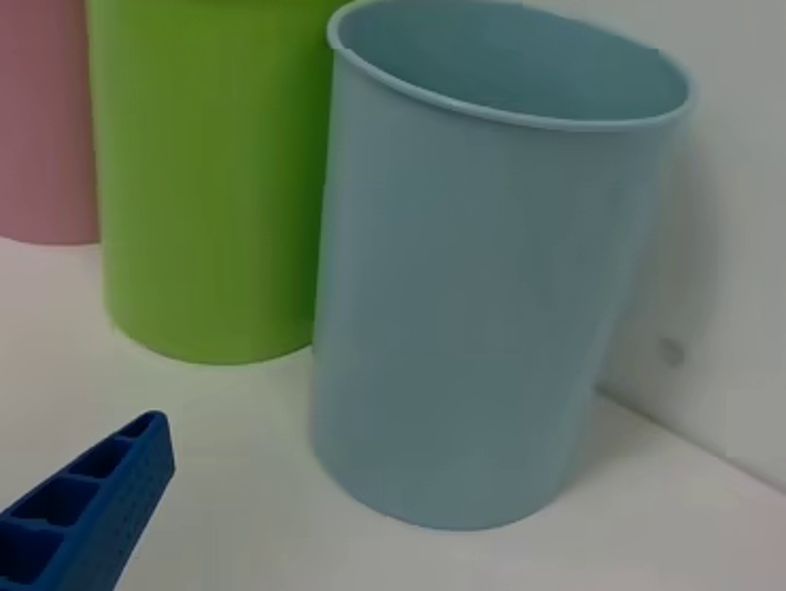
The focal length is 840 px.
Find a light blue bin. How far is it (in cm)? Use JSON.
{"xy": [483, 220], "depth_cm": 32.5}
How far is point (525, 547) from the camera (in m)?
0.404
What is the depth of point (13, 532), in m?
0.109
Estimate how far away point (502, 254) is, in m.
0.334
